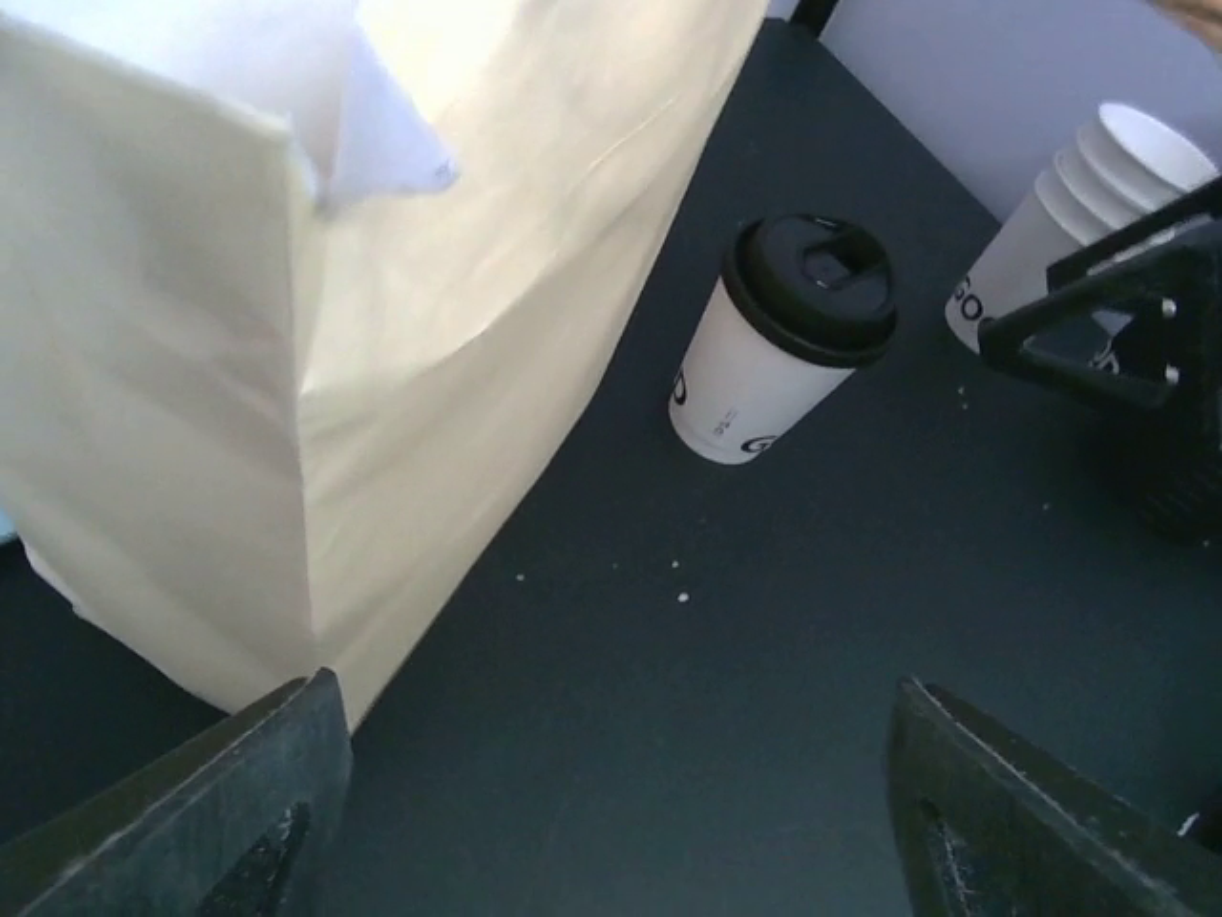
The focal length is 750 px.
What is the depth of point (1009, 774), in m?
0.069
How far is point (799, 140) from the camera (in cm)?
64.0
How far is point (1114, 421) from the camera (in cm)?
55.0
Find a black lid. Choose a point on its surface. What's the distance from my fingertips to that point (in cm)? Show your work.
Where the fingertips would meet: at (618, 722), depth ≈ 9.6 cm
Black lid: at (808, 277), depth ≈ 32.6 cm
Ahead = object depth - fingertip depth = 32.6 - 9.6 = 23.0 cm
Right of the fingertips ≈ 8.4 cm
Down from the fingertips ≈ -11.4 cm
Distance = √(ahead² + right² + down²) = √(23.0² + 8.4² + (-11.4)²) = 27.0 cm
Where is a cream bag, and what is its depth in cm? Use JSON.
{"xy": [281, 405], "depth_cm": 9.5}
